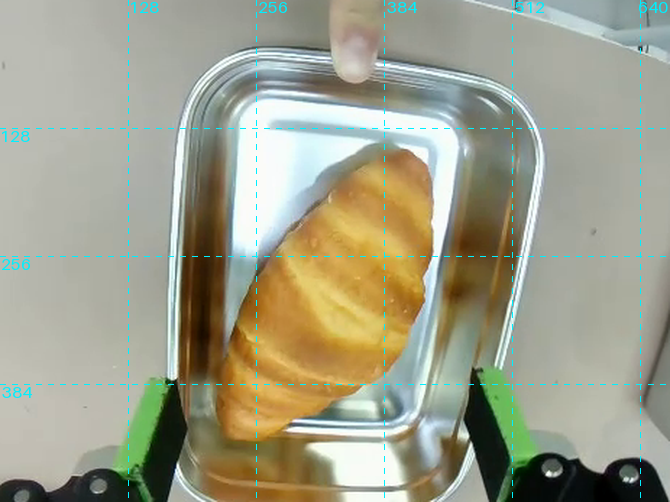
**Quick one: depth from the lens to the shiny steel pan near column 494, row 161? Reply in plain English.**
In this image, the depth of the shiny steel pan near column 494, row 161 is roughly 20.5 cm.

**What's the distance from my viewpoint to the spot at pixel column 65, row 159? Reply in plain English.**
Relative to the camera, the spot at pixel column 65, row 159 sits at a depth of 21.2 cm.

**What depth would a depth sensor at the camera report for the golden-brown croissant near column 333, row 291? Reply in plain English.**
The camera's distance to the golden-brown croissant near column 333, row 291 comes out to 19.4 cm.

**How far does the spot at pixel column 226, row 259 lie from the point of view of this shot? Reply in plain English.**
Measured from the camera, the spot at pixel column 226, row 259 is 22.9 cm away.

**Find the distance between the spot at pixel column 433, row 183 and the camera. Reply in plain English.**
The distance from the camera to the spot at pixel column 433, row 183 is 23.0 cm.

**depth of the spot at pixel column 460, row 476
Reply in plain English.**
From where the picture was taken, the spot at pixel column 460, row 476 is about 21.3 cm away.

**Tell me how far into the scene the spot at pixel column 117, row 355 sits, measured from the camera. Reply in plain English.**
The depth of the spot at pixel column 117, row 355 is 24.0 cm.

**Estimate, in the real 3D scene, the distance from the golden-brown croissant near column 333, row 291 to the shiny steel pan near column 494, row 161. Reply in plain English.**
Between the golden-brown croissant near column 333, row 291 and the shiny steel pan near column 494, row 161, the distance is 8.4 cm.

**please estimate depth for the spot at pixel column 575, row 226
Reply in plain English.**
The spot at pixel column 575, row 226 appears at a camera distance of 24.8 cm.

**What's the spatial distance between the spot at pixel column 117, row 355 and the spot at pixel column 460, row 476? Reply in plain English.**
As the crow flies, the spot at pixel column 117, row 355 to the spot at pixel column 460, row 476 is 17.2 cm.

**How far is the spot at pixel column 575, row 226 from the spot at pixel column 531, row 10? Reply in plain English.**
A straight line from the spot at pixel column 575, row 226 to the spot at pixel column 531, row 10 would be 101.9 cm long.

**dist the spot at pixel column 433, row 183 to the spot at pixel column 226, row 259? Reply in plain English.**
The straight-line distance between the spot at pixel column 433, row 183 and the spot at pixel column 226, row 259 is 9.8 cm.

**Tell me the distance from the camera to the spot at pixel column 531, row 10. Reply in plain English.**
The range from the camera to the spot at pixel column 531, row 10 is 105.2 cm.

